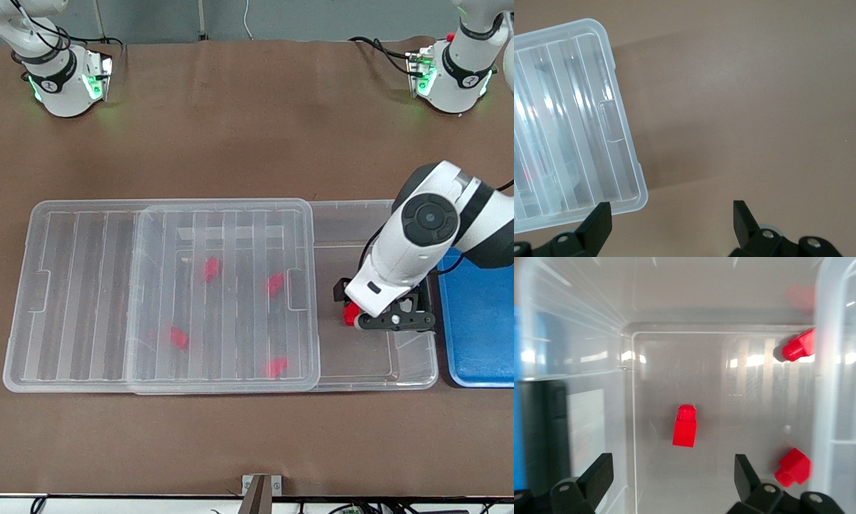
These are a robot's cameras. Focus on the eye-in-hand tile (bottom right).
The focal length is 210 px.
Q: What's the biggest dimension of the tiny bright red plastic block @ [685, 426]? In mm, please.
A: Estimated 60 millimeters.
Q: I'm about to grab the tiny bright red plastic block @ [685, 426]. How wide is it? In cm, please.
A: roughly 3.1 centimeters
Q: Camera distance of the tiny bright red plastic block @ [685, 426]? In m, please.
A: Roughly 0.296 meters.
